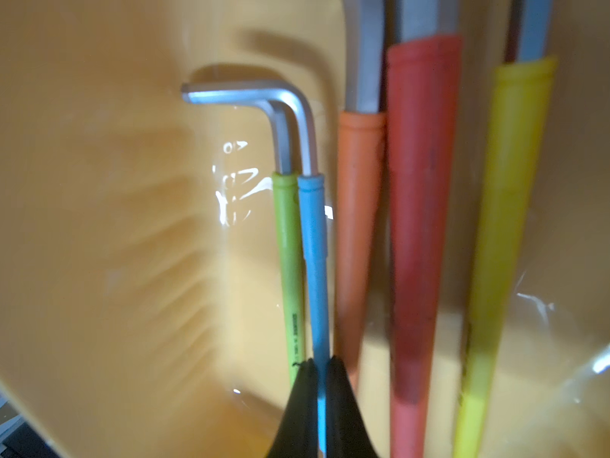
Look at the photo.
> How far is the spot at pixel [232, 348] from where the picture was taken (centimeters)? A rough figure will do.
14 centimeters
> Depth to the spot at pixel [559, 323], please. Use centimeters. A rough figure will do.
6 centimeters
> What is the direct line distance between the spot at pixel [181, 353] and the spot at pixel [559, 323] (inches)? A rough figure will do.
5 inches
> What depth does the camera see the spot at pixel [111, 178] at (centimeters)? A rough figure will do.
7 centimeters
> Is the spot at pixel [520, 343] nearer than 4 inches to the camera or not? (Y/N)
Y
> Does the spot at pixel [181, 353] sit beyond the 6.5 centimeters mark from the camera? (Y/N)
Y
